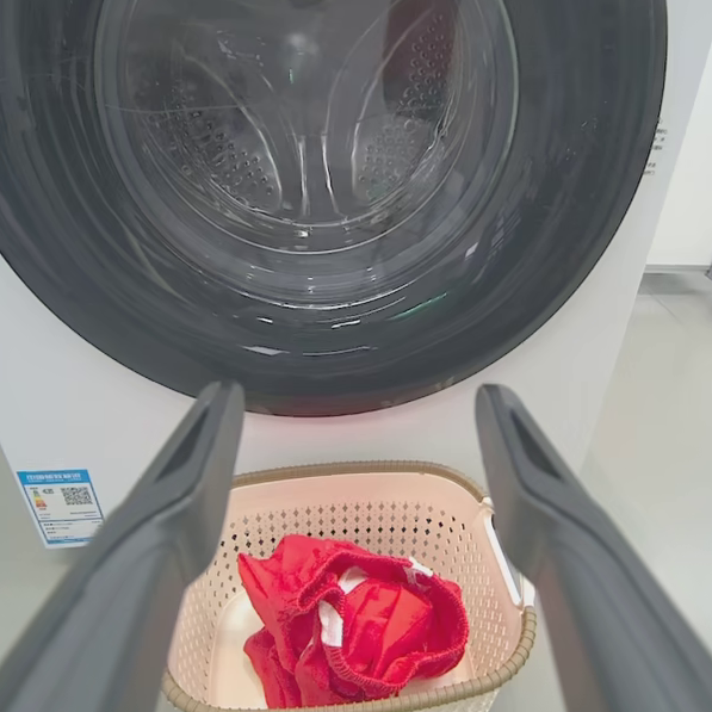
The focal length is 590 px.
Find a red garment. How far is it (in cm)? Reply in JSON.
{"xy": [366, 629], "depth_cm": 41.6}
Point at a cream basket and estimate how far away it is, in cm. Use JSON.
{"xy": [409, 509], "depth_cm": 55.7}
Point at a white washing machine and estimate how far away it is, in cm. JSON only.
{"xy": [266, 107], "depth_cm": 44.4}
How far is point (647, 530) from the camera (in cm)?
66.6
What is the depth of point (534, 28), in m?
0.387
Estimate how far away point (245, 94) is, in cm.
43.7
